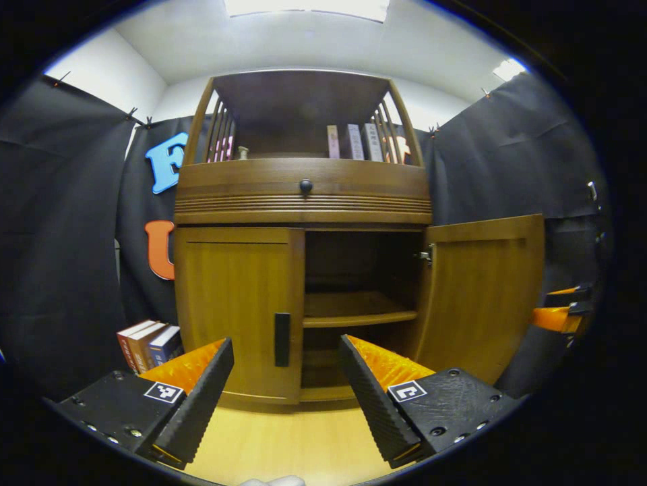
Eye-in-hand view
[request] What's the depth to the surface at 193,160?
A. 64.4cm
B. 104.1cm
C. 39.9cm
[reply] C
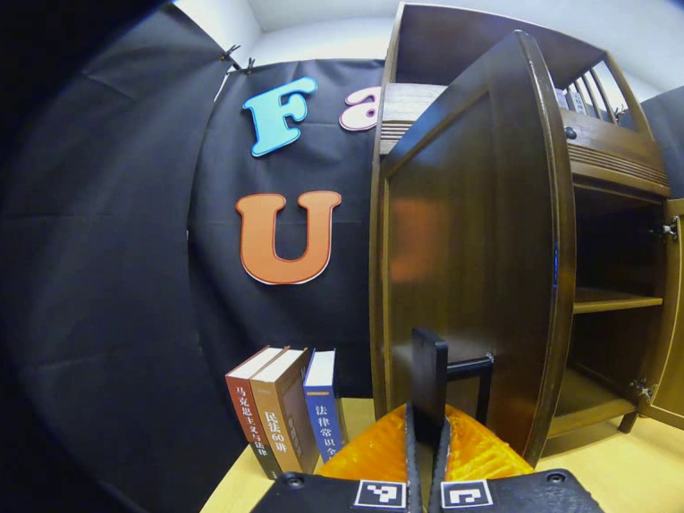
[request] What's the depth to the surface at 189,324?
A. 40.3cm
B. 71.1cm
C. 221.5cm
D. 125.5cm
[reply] B
